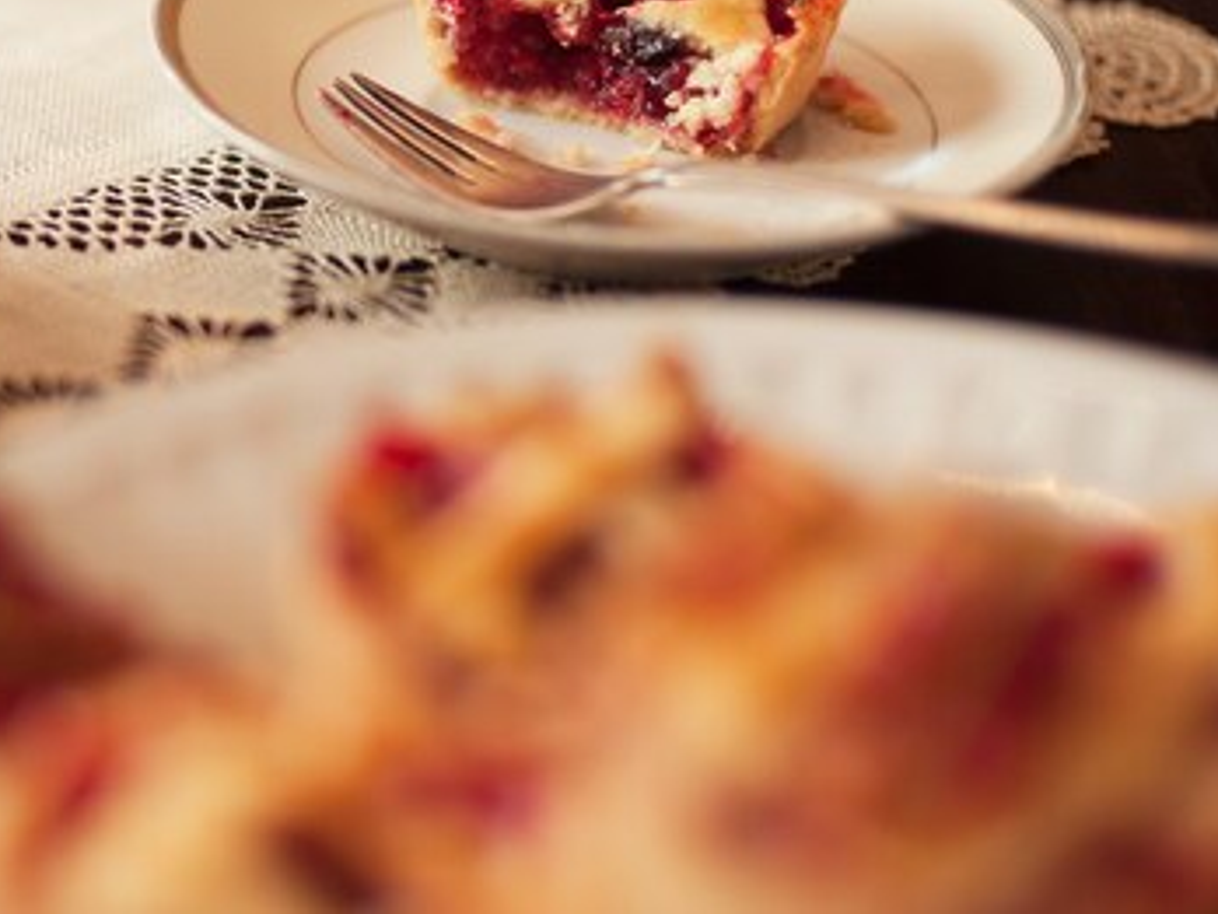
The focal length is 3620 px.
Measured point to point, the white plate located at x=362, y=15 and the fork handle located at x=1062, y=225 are 149 millimetres apart.
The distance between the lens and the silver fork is 554 millimetres.
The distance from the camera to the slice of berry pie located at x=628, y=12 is 611 millimetres.
